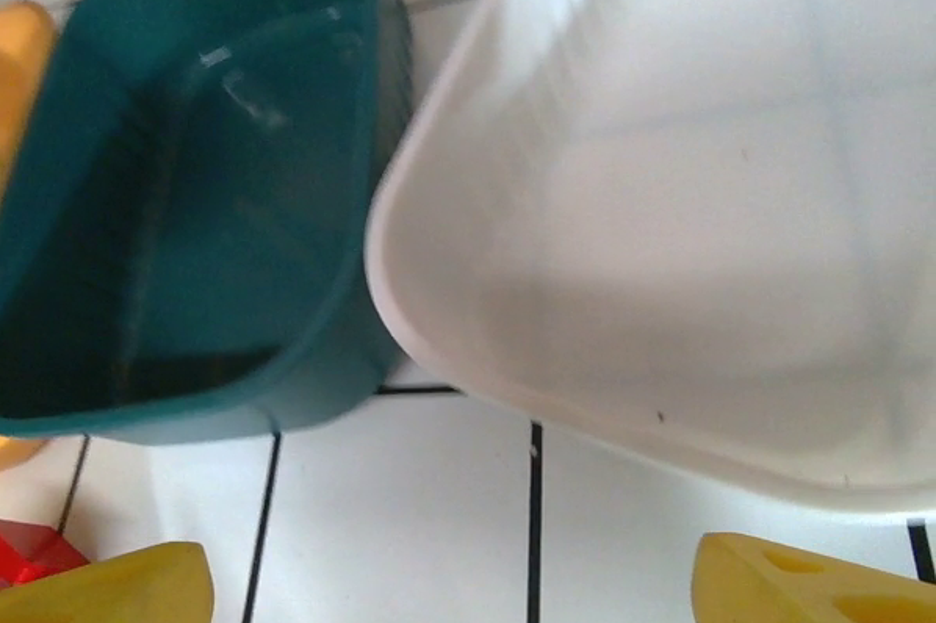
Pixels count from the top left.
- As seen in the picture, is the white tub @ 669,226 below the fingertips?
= no
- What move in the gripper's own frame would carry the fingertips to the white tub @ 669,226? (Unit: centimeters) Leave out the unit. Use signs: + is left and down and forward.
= (-7.7, -1.4, +13.8)
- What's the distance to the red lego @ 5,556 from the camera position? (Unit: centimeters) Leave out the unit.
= 22.0
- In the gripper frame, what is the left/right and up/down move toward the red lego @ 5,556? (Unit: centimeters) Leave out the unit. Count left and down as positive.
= (+15.7, +9.4)
